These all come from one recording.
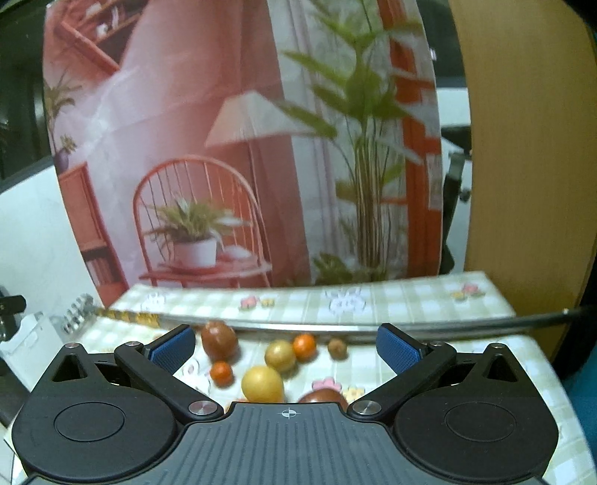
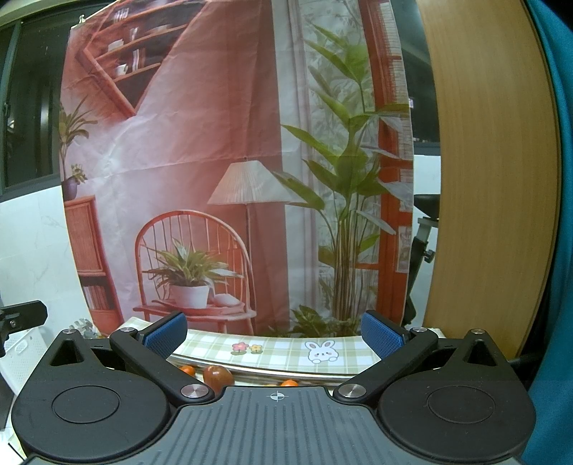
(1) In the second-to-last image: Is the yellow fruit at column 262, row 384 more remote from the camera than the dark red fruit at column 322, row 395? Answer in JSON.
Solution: {"estimate": true}
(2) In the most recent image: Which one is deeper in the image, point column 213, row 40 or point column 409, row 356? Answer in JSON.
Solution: {"estimate": "point column 213, row 40"}
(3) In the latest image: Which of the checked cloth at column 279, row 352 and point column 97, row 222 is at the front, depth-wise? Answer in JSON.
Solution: {"estimate": "checked cloth at column 279, row 352"}
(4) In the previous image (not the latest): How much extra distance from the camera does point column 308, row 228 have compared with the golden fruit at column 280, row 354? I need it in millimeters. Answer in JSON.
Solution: {"estimate_mm": 354}
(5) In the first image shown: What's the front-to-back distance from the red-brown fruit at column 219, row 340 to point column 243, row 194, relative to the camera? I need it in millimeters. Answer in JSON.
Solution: {"estimate_mm": 292}
